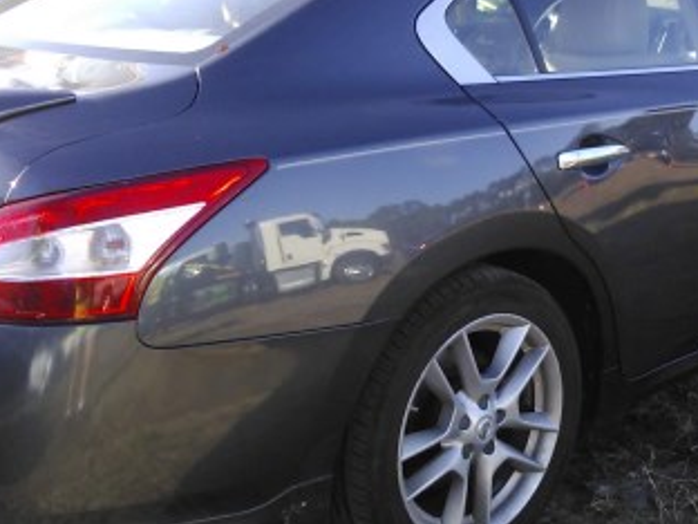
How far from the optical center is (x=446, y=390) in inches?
99.7

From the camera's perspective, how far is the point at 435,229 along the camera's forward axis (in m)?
2.36

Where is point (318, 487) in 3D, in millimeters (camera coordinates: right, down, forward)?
(-60, 458, 2349)

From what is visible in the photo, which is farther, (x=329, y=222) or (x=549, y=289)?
(x=549, y=289)

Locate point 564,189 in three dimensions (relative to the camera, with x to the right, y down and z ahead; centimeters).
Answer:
(50, -17, 262)

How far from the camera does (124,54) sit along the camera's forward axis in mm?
2495

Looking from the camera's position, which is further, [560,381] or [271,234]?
[560,381]

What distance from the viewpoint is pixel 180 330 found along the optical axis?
205 cm

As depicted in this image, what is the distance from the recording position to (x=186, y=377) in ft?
6.83

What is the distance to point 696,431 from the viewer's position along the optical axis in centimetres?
335

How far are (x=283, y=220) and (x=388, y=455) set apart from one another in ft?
1.90

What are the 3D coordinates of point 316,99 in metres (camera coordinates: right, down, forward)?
(-0.06, -0.32, 2.32)

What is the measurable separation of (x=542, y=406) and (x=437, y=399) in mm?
340

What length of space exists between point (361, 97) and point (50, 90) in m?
0.61

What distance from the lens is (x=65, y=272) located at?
2.01m

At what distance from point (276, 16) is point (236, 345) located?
751mm

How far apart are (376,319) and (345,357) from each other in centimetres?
10

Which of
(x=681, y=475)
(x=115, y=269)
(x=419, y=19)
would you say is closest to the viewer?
(x=115, y=269)

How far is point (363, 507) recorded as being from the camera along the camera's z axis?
241cm

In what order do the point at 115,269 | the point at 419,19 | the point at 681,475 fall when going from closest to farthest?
the point at 115,269
the point at 419,19
the point at 681,475

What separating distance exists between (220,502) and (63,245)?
585 millimetres

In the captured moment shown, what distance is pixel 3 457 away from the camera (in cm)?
204

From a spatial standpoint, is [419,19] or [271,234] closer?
[271,234]
